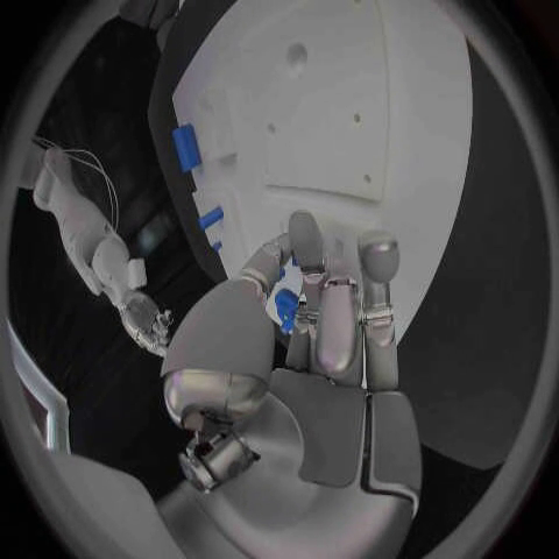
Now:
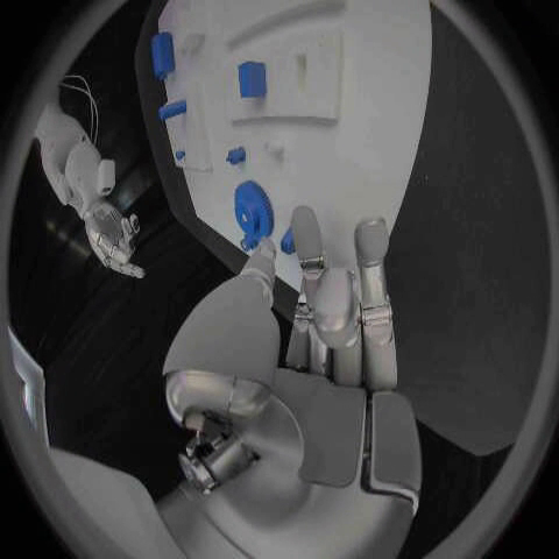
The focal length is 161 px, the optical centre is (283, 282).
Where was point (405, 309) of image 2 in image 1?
[414, 383]
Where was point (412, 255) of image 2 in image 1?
[418, 357]
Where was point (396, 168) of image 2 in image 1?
[409, 315]
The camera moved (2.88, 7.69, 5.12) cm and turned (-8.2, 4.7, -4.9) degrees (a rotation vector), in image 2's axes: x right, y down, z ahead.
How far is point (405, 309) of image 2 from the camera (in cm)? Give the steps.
Same point in image 1: (414, 383)
Lens distortion: too large to triangulate
Estimated depth ~ 13.4 cm
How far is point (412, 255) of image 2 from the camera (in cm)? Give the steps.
Same point in image 1: (418, 357)
Lens distortion: too large to triangulate
Estimated depth ~ 10.6 cm
